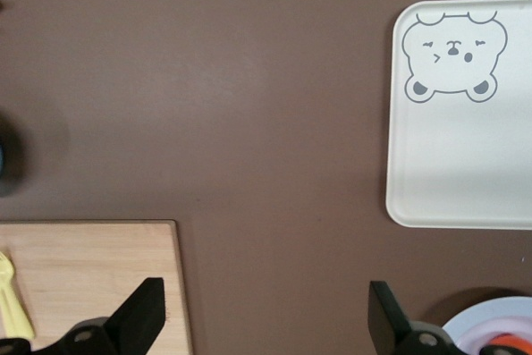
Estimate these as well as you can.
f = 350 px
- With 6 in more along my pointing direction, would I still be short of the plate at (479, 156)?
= Yes.
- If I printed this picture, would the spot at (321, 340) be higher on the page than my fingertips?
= No.
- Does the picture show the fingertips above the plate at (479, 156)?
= No.
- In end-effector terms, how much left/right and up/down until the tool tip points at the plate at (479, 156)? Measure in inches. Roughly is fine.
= 10 right, 2 up
